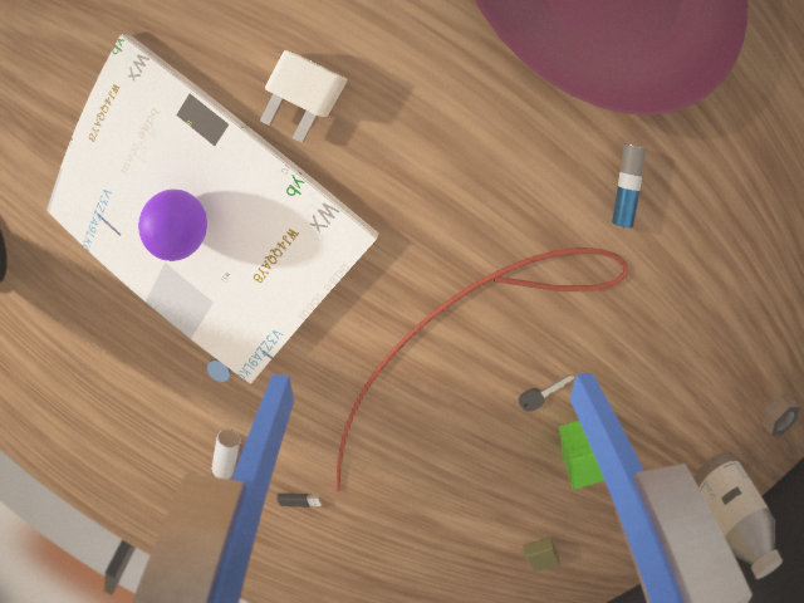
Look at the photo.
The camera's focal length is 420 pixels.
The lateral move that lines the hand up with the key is 91 millimetres to the right.
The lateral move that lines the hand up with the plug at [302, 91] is 64 millimetres to the left.
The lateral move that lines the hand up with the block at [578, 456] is 121 millimetres to the right.
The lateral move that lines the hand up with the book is 106 millimetres to the left.
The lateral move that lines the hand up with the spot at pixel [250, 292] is 110 millimetres to the left.
